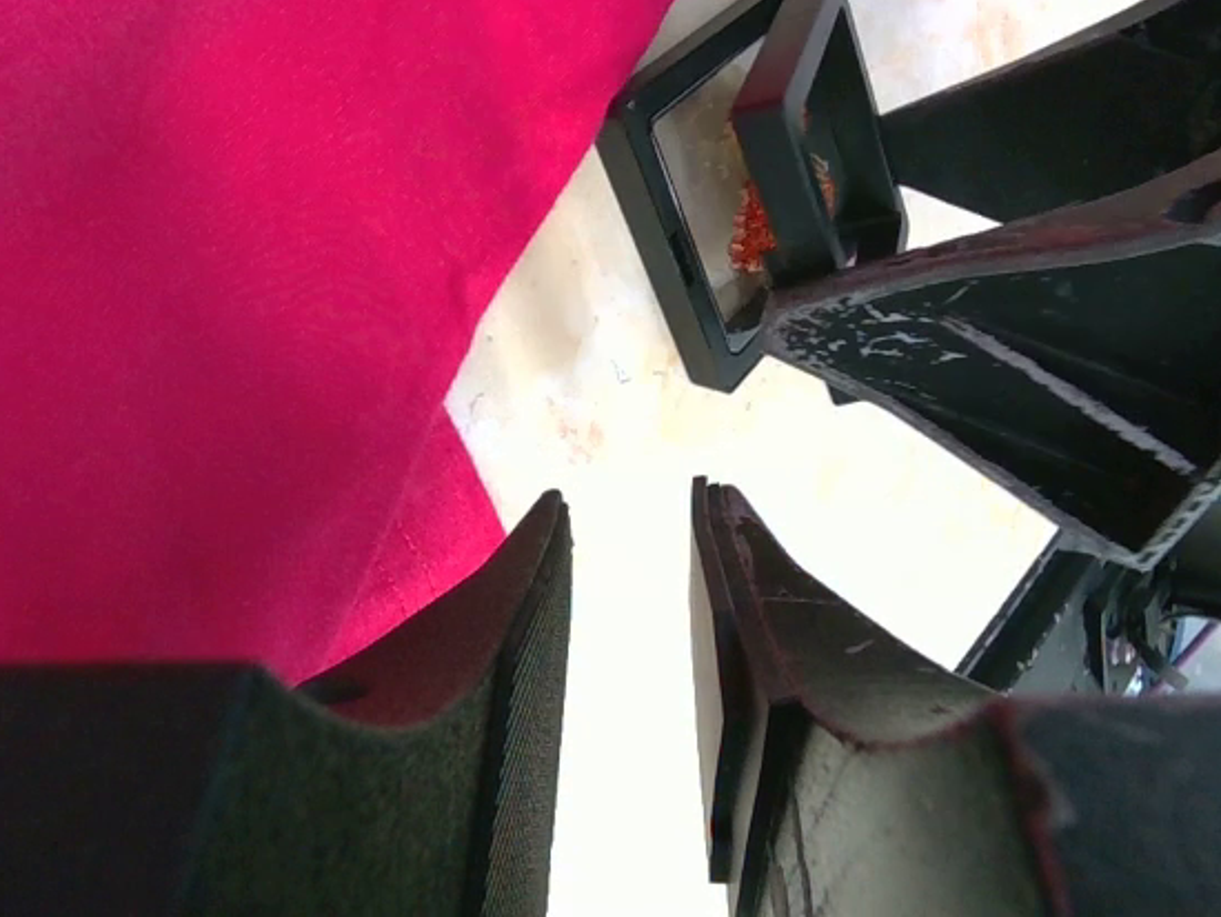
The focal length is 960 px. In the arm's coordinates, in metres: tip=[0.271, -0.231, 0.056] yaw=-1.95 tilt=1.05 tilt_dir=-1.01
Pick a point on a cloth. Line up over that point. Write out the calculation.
Cloth: pixel (145, 112)
Where the gripper would land: (483, 473)
Gap right in the picture ≈ -0.062 m
Gap up in the picture ≈ 0.055 m
Picture right, in the arm's axes = (cos(yaw), sin(yaw)) = (cos(-1.95), sin(-1.95)) = (-0.370, -0.929)
Picture up, in the arm's axes = (-sin(yaw), cos(yaw)) = (0.929, -0.370)
Move = gap right * picture right + gap up * picture up = -0.062 * (-0.370, -0.929) + 0.055 * (0.929, -0.370) = (0.074, 0.037) m
Target = tip + move = (0.271, -0.231) + (0.074, 0.037) = (0.345, -0.194) m
Distance to move = sqrt(0.074^2 + 0.037^2) = 0.083 m
Lined up to begin with (within 0.02 m)? 0.083 >= 0.02, so no
